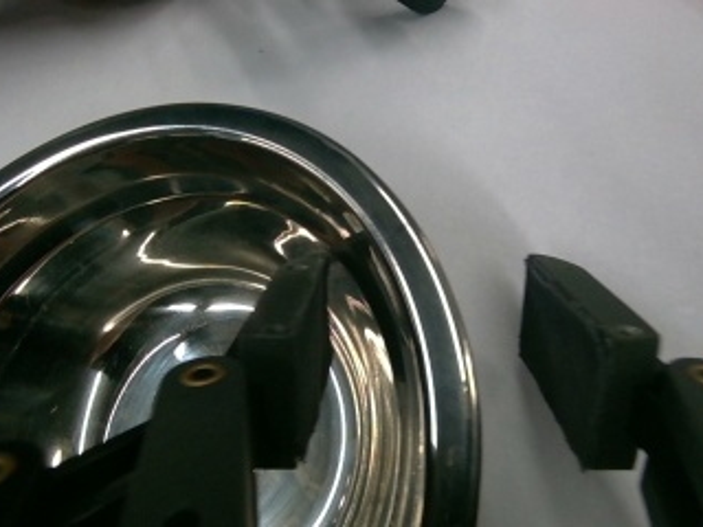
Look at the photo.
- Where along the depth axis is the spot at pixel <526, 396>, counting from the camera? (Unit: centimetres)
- 10.9 cm.
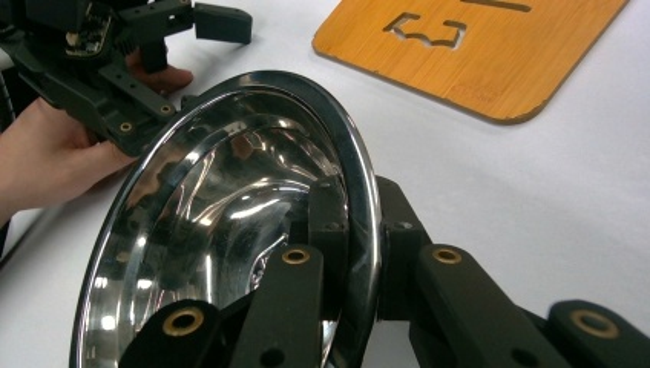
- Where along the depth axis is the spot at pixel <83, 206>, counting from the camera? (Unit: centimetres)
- 28.3 cm.
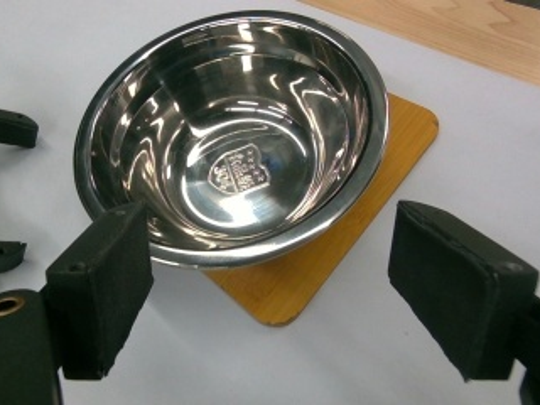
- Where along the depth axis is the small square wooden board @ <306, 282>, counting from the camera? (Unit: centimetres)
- 16.7 cm.
